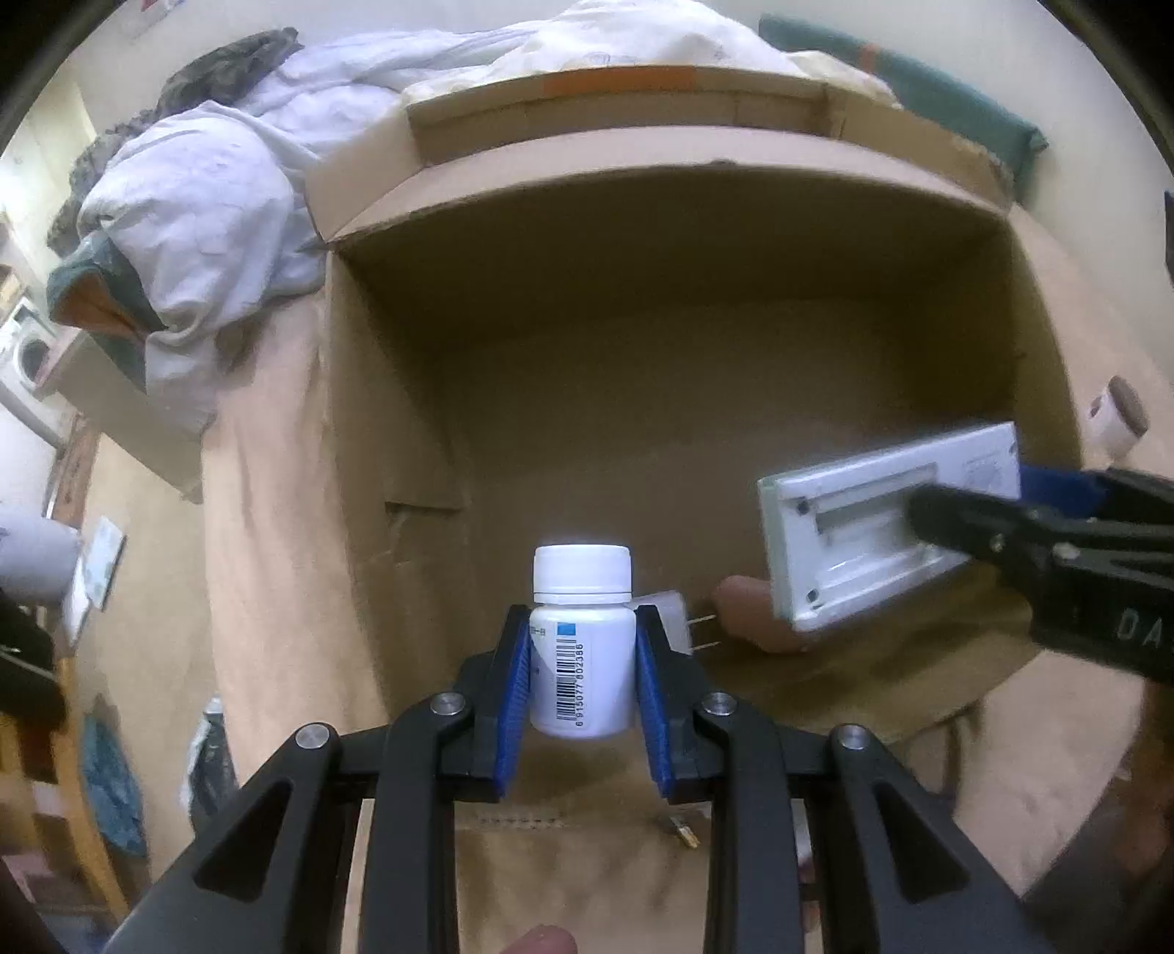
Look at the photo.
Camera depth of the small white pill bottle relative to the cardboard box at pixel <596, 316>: closer.
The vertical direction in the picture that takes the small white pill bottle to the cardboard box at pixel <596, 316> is up.
